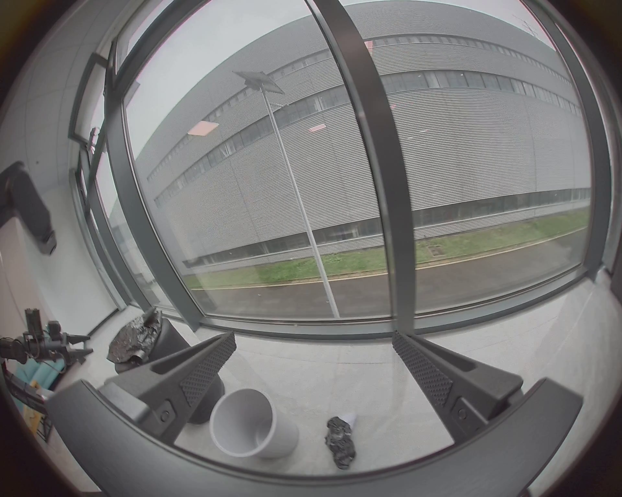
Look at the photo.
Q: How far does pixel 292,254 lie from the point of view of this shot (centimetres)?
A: 70.5 cm or so.
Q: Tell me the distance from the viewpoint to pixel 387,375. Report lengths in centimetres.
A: Roughly 53.5 cm from the viewpoint.
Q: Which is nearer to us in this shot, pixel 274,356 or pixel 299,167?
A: Looks like pixel 299,167.
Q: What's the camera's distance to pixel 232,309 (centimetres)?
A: Roughly 102.8 cm.
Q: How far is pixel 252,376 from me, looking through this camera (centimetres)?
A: Depth: 68.5 cm.
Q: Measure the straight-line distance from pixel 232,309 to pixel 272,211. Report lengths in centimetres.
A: Around 77.3 cm.
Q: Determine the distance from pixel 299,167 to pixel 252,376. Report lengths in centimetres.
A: I get 96.1 cm.
